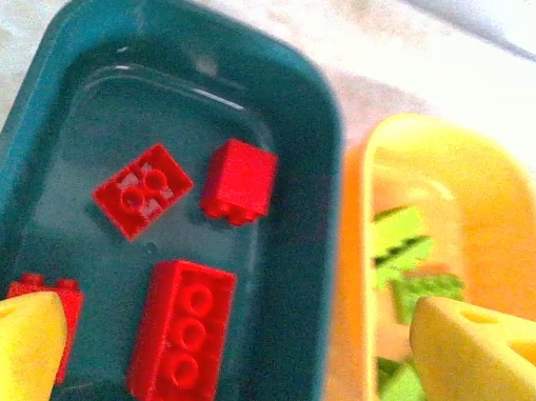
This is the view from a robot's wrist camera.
depth to the orange-yellow tray at (473, 195) ... 33 cm
the dark teal tray at (315, 226) depth (from camera) ... 23 cm
L/R of the dark teal tray at (315, 226) w.r.t. gripper ... right
the orange-yellow tray at (473, 195) left or right of hand ... right
